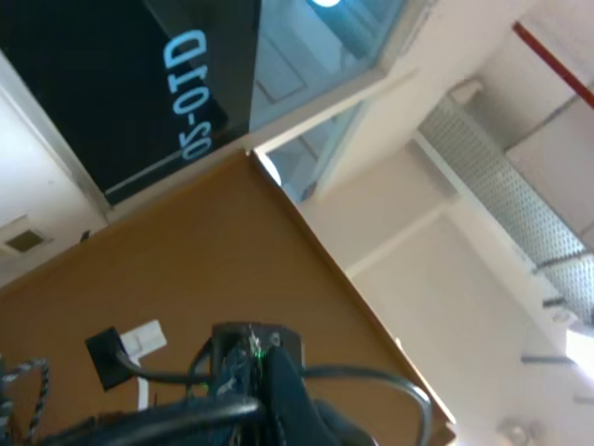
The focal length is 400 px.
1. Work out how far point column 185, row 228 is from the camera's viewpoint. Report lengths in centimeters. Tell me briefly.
About 99 cm.
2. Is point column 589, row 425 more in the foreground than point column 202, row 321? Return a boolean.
False
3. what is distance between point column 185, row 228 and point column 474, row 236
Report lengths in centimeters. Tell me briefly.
I get 200 cm.
